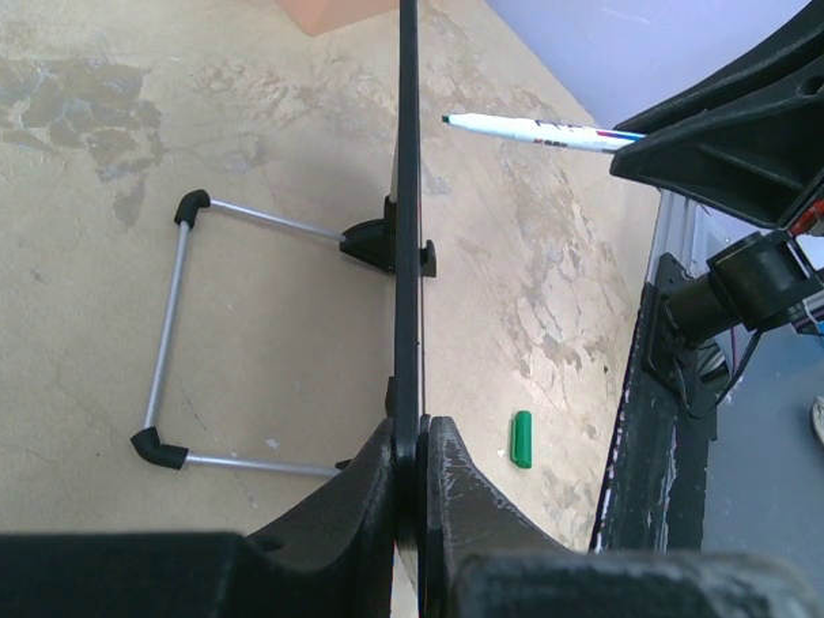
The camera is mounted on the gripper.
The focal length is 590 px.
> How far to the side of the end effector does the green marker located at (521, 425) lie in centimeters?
5.8 cm right
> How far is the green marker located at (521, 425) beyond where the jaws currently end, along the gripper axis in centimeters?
approx. 15.5 cm
